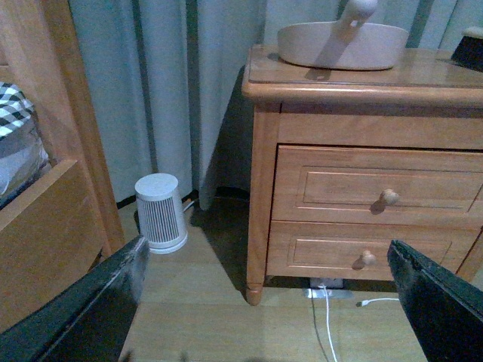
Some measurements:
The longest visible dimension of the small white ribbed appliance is 22.5 cm.
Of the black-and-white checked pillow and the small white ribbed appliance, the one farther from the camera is the small white ribbed appliance.
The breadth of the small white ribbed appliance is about 12.4 cm.
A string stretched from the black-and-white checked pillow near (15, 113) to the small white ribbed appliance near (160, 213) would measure 45.4 cm.
